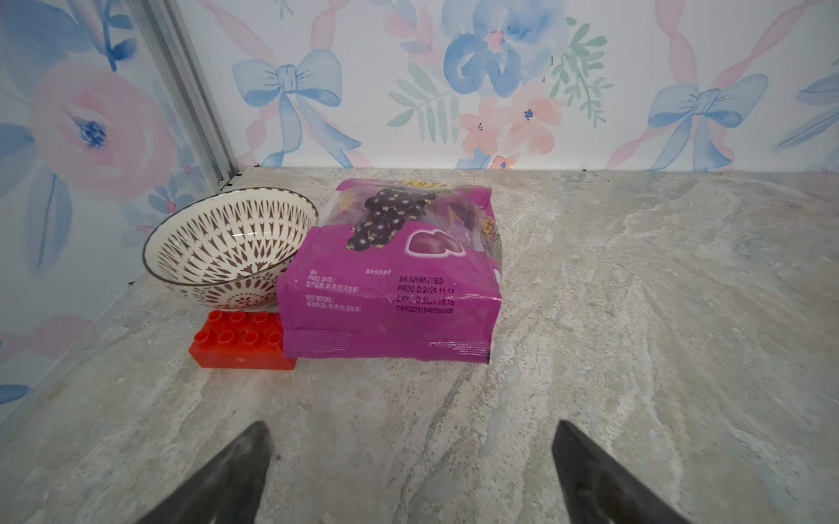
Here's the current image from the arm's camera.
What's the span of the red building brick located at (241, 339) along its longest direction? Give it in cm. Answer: In the real world, the longest dimension of the red building brick located at (241, 339) is about 6.0 cm.
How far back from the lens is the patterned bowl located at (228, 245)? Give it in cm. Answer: The patterned bowl located at (228, 245) is at a depth of 25.1 cm.
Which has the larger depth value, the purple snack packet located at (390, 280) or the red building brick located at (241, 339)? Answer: Of the purple snack packet located at (390, 280) and the red building brick located at (241, 339), the more distant from the viewpoint is the red building brick.
